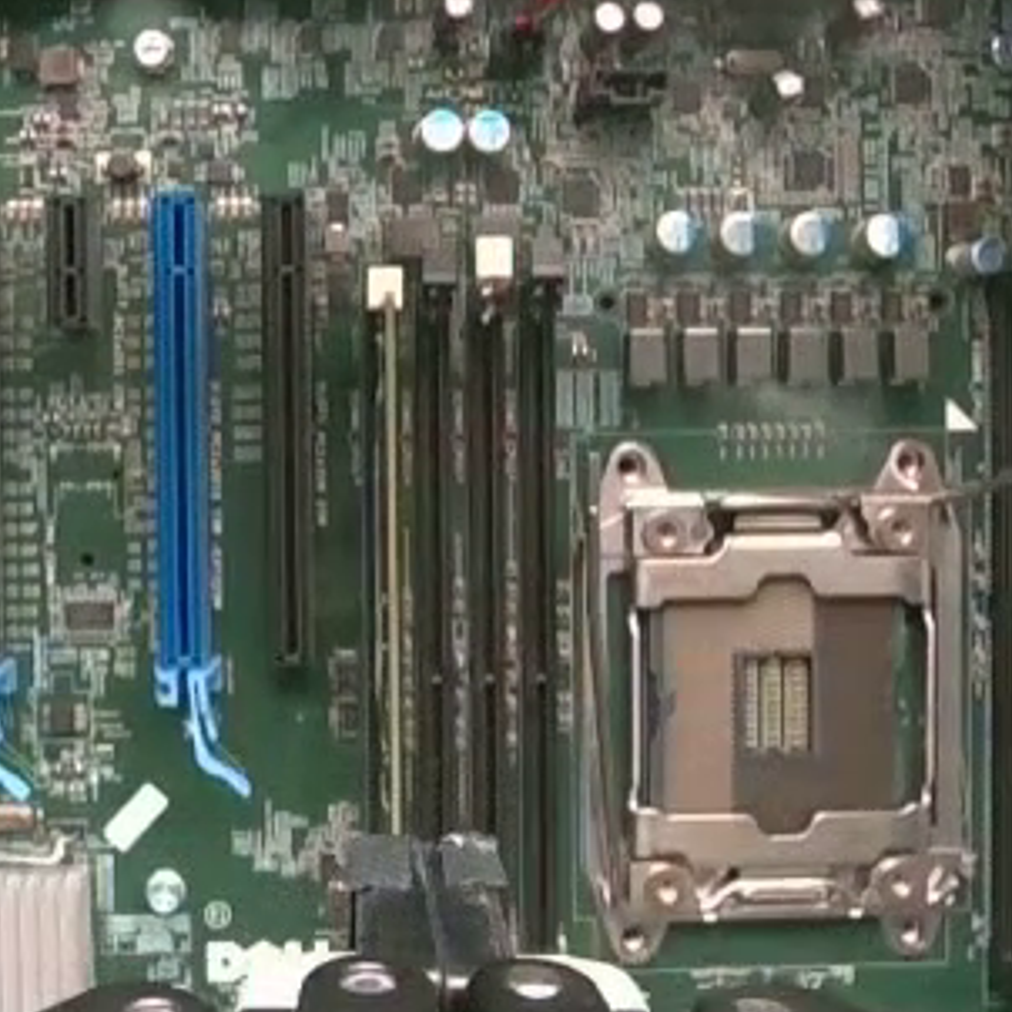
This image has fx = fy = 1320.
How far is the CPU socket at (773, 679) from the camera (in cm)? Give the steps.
Actual span ≈ 8.4 cm
Opposite edges: (769, 494), (780, 919)
Span in pixels = √((780 - 769)² + (919 - 494)²) = 425 px
Distance = focal length × actual span / span in pixels = 1320 × 8.4 / 425 = 26.1 cm
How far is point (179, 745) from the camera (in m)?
0.259
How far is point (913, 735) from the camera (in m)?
0.261
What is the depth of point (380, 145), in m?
0.258
